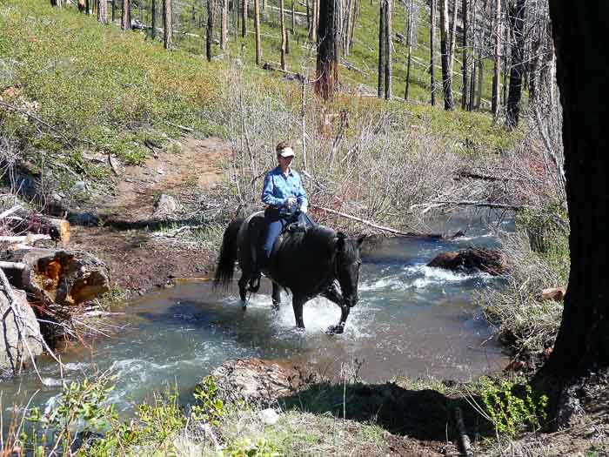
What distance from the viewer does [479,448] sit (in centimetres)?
464

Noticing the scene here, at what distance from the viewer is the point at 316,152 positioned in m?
13.8

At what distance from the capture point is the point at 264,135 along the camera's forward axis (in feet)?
45.9

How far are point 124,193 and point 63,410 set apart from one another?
13043 millimetres

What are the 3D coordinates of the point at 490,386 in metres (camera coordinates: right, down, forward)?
(1.46, 1.24, 5.02)

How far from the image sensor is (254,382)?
6859 millimetres

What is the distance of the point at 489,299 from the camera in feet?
33.0

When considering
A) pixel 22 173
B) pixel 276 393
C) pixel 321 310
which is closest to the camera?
pixel 276 393

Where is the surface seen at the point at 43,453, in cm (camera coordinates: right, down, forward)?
(-145, 125, 355)

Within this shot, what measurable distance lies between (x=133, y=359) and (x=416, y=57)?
63.1 meters

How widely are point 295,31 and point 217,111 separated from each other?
49.7 metres

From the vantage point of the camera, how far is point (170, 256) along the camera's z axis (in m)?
12.7

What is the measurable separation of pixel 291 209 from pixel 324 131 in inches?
183

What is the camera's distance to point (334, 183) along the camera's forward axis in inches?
526

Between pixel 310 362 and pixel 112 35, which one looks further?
pixel 112 35

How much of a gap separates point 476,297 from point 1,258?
24.2ft

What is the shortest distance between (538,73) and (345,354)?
19.6 ft

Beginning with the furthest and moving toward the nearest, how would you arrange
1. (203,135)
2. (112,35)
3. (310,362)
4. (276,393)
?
(112,35) → (203,135) → (310,362) → (276,393)

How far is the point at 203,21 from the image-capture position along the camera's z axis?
206ft

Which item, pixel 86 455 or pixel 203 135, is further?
pixel 203 135

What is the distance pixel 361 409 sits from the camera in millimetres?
5633

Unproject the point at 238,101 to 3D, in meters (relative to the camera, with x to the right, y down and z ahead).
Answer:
(-1.37, -2.65, 13.31)

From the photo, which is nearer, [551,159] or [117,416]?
[117,416]
